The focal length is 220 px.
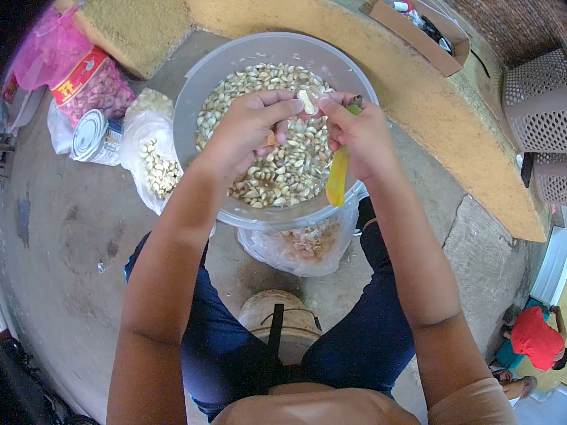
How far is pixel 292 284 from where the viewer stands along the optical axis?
763mm

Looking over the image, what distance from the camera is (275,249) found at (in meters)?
0.63

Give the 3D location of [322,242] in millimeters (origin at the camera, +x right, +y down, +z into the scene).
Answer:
(107, 83, 597)

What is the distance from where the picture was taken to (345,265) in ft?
2.54

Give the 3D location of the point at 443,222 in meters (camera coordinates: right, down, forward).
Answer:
(0.740, 0.045, 0.819)

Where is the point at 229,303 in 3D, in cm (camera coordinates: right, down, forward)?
(-20.5, 32.9, 73.8)

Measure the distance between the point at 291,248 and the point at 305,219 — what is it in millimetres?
121

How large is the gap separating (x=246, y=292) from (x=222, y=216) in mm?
356

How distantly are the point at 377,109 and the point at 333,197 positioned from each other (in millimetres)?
131

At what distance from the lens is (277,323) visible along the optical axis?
44.8 cm

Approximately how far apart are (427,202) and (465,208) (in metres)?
0.30

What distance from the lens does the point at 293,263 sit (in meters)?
0.59

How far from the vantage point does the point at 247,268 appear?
0.74 m

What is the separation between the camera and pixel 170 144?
22.65 inches

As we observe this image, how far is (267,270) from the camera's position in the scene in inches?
29.55

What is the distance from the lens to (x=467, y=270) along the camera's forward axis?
2.706ft
